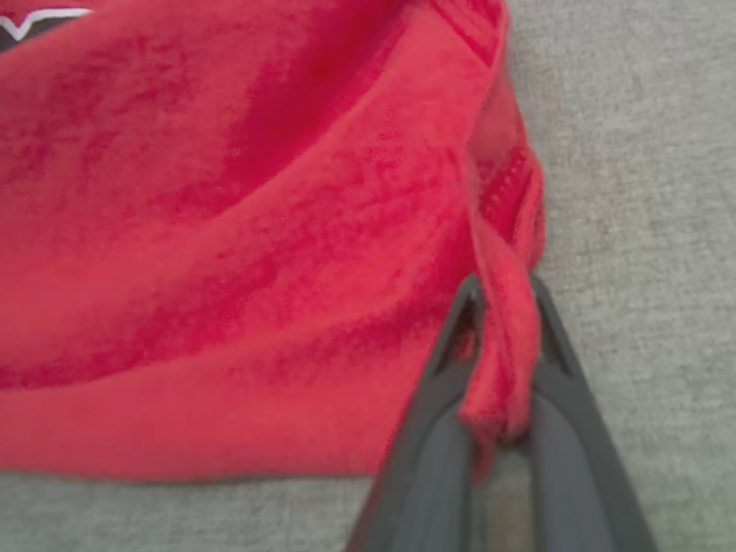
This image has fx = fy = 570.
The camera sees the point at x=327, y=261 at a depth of 112 millimeters.
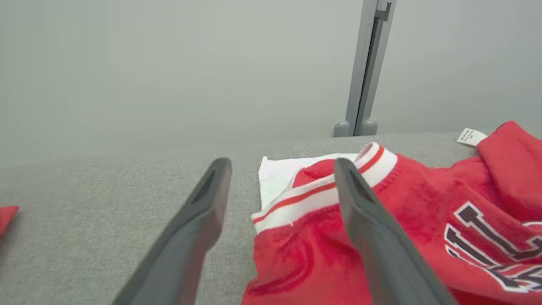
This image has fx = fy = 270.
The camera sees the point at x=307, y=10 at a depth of 507 millimeters.
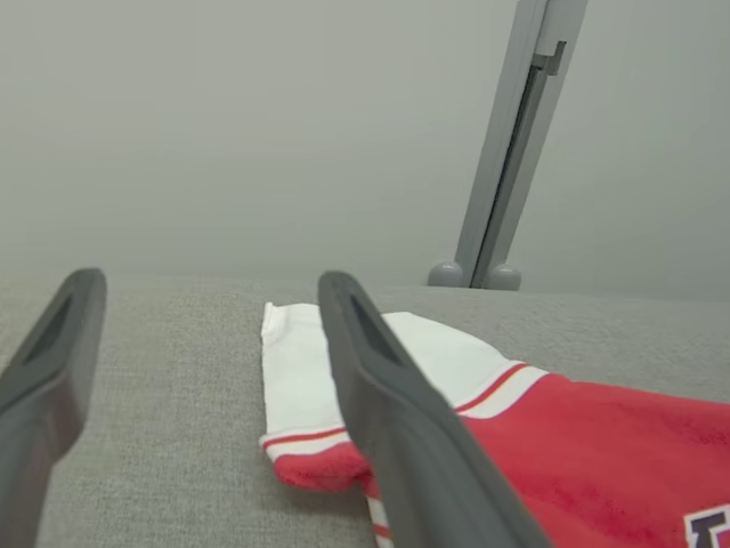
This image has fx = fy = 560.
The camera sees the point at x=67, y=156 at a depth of 574 millimeters.
